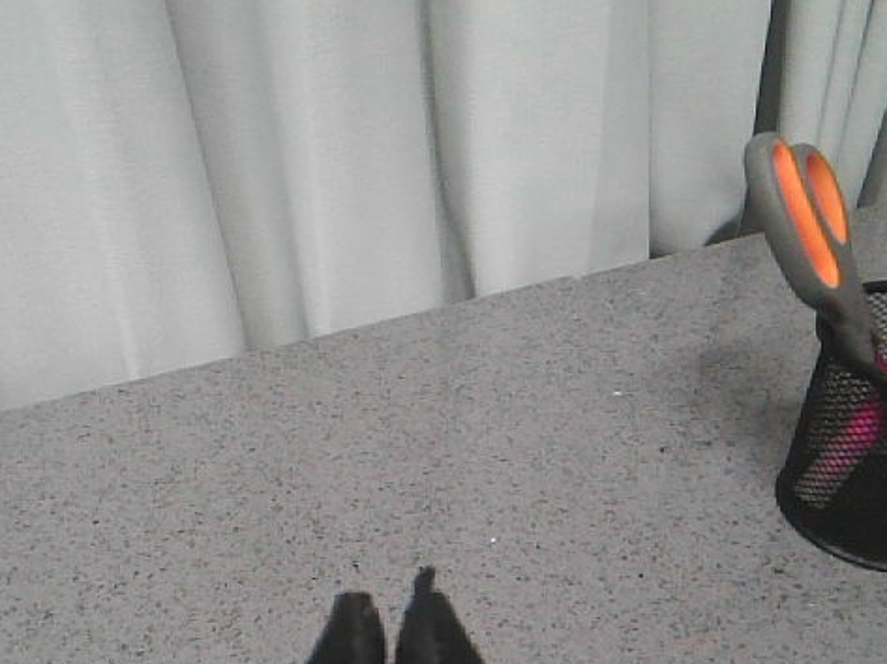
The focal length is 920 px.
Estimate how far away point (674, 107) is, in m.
0.615
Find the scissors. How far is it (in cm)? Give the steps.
Position in the image: (796, 194)
Edge pixels: (772, 133), (858, 361)
Size in pixels = sqrt((858 - 772)^2 + (361 - 133)^2) = 244 px
Physical size ≈ 9.6 cm
Distance from the camera = focal length * physical size / size in pixels = 920 * 9.6 / 244 = 36.2 cm
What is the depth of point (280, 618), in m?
0.392
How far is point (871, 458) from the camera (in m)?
0.380
